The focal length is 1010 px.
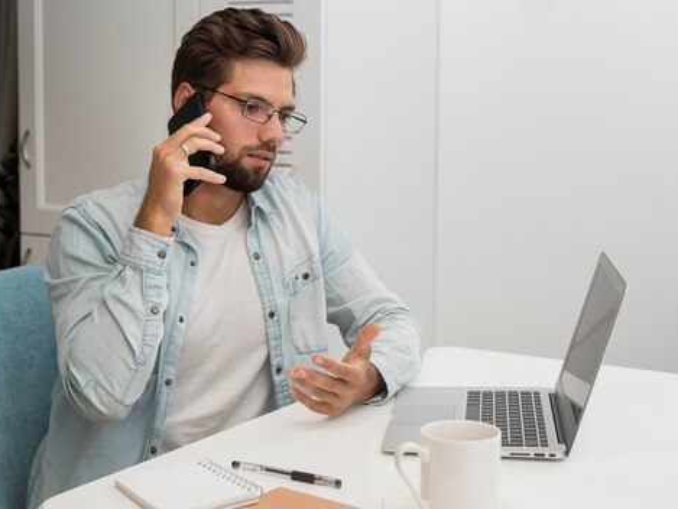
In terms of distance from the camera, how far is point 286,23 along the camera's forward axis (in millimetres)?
1856

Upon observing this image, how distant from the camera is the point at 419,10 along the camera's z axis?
9.47 ft

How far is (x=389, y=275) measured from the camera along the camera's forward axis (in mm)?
3001

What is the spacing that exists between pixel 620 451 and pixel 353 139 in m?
1.74

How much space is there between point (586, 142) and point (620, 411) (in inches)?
51.6

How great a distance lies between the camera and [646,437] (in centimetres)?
142

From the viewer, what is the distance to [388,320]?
6.04ft

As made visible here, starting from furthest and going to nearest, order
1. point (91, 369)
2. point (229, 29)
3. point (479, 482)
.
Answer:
1. point (229, 29)
2. point (91, 369)
3. point (479, 482)

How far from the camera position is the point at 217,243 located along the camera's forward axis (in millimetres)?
1814

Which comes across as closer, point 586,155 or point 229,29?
point 229,29

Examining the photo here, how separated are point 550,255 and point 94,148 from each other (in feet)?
5.33

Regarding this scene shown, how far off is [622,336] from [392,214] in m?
0.75

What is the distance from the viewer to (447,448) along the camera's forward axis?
106 centimetres

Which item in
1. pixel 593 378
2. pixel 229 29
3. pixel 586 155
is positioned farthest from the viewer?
pixel 586 155

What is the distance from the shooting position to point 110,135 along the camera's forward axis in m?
3.44

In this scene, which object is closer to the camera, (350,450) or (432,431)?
(432,431)

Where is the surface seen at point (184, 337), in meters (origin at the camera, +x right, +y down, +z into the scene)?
(-0.26, 0.14, 1.72)

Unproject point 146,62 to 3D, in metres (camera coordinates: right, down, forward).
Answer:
(-0.63, -0.63, 3.32)

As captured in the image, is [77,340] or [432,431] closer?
[432,431]

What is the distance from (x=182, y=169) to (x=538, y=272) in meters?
1.47

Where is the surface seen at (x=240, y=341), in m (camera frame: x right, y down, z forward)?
(-0.17, 0.15, 1.77)

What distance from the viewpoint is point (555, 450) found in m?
1.31

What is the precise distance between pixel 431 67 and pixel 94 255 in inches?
59.7
